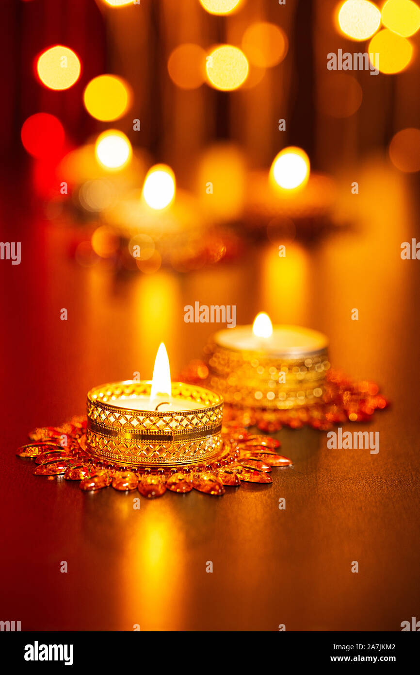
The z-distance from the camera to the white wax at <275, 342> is 0.467 meters.
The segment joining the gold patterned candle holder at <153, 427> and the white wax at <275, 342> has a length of 0.104 meters.
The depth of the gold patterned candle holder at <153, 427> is 0.375 meters.
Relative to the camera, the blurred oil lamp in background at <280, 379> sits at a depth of 0.446 meters.
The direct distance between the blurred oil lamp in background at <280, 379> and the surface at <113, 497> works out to 0.102 meters.
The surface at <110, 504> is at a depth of 0.360 meters.
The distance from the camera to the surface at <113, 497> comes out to 0.364 meters.
